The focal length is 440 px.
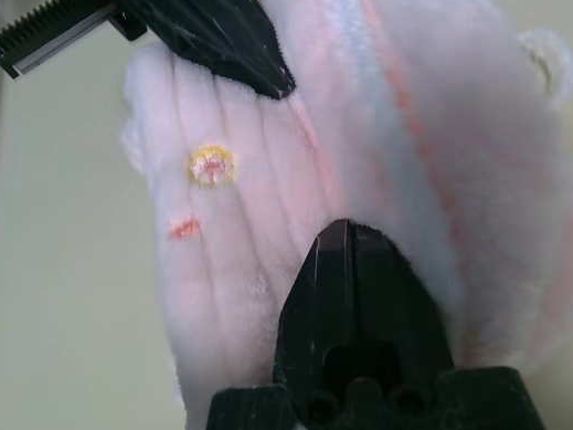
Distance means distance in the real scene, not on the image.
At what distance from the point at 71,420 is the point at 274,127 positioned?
113 mm

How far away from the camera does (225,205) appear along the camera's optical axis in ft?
0.447

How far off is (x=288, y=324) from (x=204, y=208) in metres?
0.059

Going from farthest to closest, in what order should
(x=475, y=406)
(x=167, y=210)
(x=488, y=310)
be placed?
(x=167, y=210), (x=488, y=310), (x=475, y=406)

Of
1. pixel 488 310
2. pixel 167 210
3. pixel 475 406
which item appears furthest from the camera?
pixel 167 210

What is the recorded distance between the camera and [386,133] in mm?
122

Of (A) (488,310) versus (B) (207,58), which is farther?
(B) (207,58)

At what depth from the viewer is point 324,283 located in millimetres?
96

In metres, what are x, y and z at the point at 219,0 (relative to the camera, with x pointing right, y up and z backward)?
(-0.023, 0.075, -0.150)

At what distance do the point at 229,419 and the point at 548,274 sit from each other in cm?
8.6

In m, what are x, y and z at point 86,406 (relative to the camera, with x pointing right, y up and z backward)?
(-0.063, -0.060, -0.139)

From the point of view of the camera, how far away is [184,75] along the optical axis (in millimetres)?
161

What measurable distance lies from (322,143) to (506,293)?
0.066m

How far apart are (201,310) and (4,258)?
0.352 ft

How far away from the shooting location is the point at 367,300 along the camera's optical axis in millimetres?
90

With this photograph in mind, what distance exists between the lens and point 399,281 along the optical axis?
0.312 ft

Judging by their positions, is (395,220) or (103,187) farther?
(103,187)

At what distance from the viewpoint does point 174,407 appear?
132 mm

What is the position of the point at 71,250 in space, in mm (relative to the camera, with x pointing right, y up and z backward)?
(-84, -14, -172)

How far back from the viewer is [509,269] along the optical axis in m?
0.104

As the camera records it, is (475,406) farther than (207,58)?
No

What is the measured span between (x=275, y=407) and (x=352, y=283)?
1.42 inches

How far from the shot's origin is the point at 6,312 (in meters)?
0.165
